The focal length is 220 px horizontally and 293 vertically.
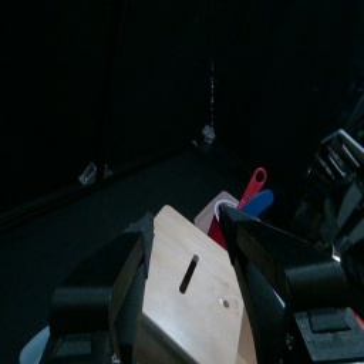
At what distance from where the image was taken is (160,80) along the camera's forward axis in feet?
1.59

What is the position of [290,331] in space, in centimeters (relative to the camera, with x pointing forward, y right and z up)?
(7.4, 3.6, -3.7)

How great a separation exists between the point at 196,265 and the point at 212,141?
1.998ft

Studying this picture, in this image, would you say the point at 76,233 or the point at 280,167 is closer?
the point at 76,233

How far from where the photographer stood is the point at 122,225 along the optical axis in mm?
400

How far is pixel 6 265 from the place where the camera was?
0.913 ft

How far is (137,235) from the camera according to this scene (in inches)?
4.33

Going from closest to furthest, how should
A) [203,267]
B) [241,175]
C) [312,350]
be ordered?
[312,350] < [203,267] < [241,175]

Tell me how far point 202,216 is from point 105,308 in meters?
0.43

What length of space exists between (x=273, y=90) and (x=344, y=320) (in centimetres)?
77.4

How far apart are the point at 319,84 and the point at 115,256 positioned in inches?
31.41

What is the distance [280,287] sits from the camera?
0.255ft

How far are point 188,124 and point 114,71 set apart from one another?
0.34 m

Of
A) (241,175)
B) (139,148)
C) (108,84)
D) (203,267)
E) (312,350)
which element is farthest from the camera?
(241,175)

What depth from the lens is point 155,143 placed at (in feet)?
1.86

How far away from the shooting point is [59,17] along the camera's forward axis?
27.1cm

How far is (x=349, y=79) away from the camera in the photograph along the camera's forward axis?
660 millimetres

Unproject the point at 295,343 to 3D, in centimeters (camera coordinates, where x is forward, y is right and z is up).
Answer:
(7.2, 3.6, -3.9)

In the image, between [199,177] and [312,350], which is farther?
[199,177]

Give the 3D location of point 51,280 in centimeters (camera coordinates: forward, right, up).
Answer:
(28.8, -17.3, -9.4)

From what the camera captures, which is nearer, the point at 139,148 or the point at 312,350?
the point at 312,350

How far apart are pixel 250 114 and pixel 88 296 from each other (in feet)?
2.64

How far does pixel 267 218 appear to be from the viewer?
2.075 ft
